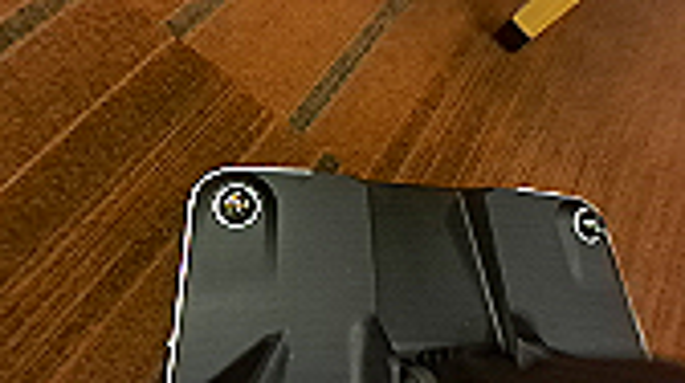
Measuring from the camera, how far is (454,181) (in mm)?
895

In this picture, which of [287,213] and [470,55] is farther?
[470,55]

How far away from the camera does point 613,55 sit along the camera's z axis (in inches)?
47.26

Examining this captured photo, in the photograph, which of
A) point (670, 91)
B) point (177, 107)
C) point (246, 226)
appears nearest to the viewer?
point (246, 226)

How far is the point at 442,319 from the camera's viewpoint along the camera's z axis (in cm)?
49.7

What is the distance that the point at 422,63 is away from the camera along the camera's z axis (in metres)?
0.967

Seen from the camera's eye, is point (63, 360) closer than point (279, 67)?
Yes

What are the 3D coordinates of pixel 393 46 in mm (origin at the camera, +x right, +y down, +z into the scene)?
(131, -373, 951)

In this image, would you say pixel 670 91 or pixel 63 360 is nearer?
pixel 63 360

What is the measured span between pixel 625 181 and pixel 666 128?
30.0cm

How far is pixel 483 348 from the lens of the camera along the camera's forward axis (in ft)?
1.651

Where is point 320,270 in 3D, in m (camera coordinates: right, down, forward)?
(-0.027, 0.095, 0.444)

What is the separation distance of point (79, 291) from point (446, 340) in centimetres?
58.5

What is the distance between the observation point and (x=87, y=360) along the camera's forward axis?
0.591 metres

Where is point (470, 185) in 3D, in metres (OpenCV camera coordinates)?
(0.315, -0.015, 0.907)

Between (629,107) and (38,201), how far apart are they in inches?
60.36

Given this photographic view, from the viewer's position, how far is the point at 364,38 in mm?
931

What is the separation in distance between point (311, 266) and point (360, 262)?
0.202ft

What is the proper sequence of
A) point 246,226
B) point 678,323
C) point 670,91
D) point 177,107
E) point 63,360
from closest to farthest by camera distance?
1. point 246,226
2. point 63,360
3. point 177,107
4. point 678,323
5. point 670,91

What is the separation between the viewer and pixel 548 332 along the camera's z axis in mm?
527

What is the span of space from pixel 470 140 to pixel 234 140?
22.84 inches

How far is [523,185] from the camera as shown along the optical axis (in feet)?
3.133

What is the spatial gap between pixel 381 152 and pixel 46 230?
0.649 metres
